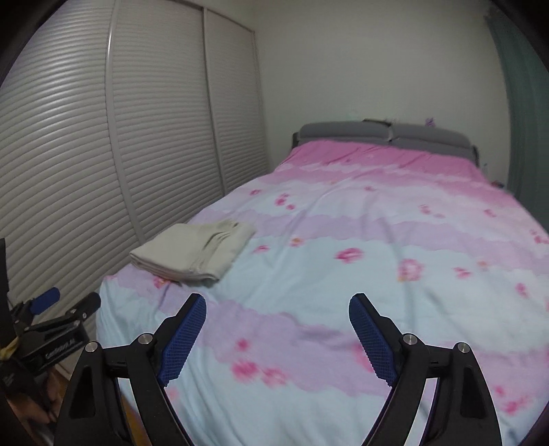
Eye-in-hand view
Of the spot at pixel 261,148 and the spot at pixel 174,184, the one in front from the camera's view is the spot at pixel 174,184.
The front-to-back separation from the spot at pixel 349,228 back to the spot at pixel 305,140 is four feet.
From where the picture was taken, the spot at pixel 127,169 is about three feet away.
Ranking the spot at pixel 419,132 and the spot at pixel 389,279 by depth, the farther comes out as the spot at pixel 419,132.
